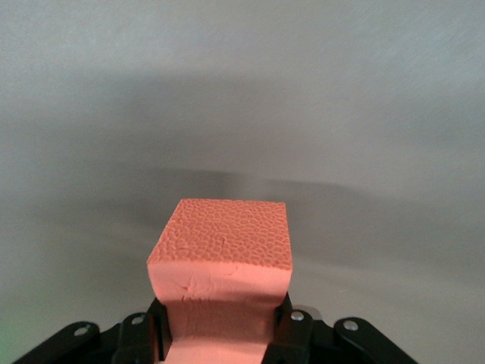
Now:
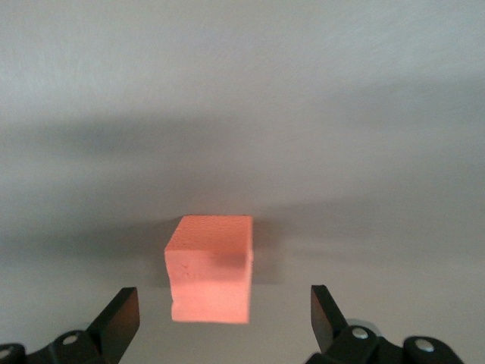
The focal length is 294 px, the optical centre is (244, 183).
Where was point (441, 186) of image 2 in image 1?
[364, 207]
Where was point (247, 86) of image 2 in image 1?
[185, 70]
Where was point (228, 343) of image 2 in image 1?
hidden
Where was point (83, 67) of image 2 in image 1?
[30, 21]
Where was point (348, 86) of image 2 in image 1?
[284, 89]
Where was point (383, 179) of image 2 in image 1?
[307, 189]
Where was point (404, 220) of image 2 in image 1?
[323, 233]
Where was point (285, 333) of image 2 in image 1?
hidden
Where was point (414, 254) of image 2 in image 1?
[329, 268]
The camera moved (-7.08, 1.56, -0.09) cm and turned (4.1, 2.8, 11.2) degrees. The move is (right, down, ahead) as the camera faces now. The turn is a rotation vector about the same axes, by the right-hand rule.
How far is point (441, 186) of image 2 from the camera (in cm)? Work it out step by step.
In image 1: (364, 207)
Lens distortion: small
Without the rotation = (364, 207) rotated by (-4.1, -2.8, -11.2) degrees = (353, 205)
Shift in x = 353 - 441 = -88 px
Pixels from centre = 353 - 244 = 109 px
Depth = (focal length · move right - pixels from centre · move ahead) / shift = (294 · (-7.08) - 109 · (-0.09)) / (-88) = (-2081.52 - (-9.81)) / (-88) = -2071.71 / (-88) = 23.5 cm
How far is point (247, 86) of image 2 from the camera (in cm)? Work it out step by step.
In image 1: (185, 70)
Lens distortion: small
Without the rotation = (185, 70) rotated by (-4.1, -2.8, -11.2) degrees = (153, 107)
Shift in x = 153 - 247 = -94 px
Pixels from centre = 153 - 244 = -91 px
Depth = (focal length · move right - pixels from centre · move ahead) / shift = (294 · (-7.08) - (-91) · (-0.09)) / (-94) = (-2081.52 - 8.19) / (-94) = -2089.71 / (-94) = 22.2 cm
